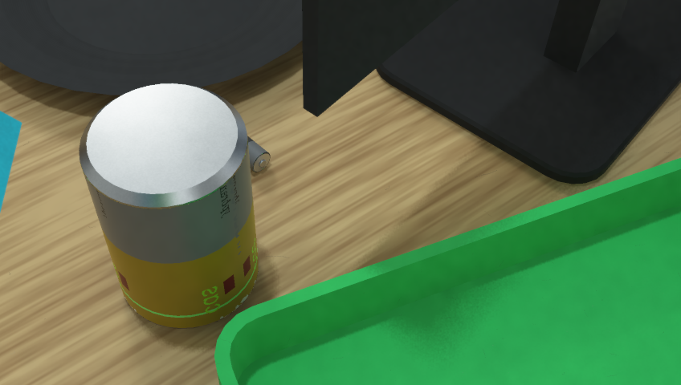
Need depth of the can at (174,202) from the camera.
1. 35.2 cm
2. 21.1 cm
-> 1. 35.2 cm
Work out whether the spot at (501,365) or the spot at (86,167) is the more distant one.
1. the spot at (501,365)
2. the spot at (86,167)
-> 1. the spot at (501,365)
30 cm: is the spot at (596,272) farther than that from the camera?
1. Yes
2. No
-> 1. Yes
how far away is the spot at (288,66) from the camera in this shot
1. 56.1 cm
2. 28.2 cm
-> 1. 56.1 cm
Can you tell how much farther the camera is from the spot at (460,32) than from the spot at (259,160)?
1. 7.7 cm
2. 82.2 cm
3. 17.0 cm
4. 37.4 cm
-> 1. 7.7 cm
